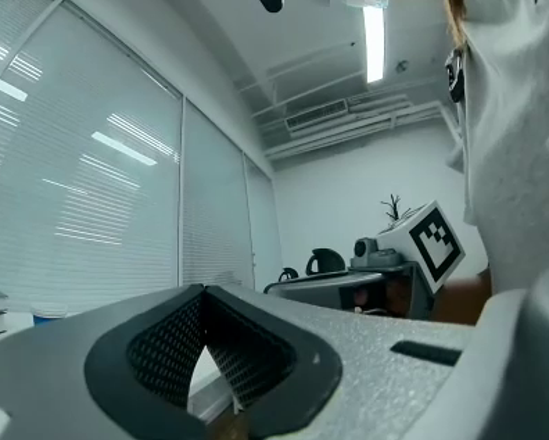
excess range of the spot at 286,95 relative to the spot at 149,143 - 6.2 ft.
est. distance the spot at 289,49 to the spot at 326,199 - 7.0 ft.
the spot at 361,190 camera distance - 10.5 ft.
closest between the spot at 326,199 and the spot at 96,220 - The spot at 96,220.
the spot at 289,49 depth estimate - 6.8 ft.
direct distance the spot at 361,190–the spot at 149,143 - 9.8 ft.
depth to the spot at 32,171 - 1.3 ft.
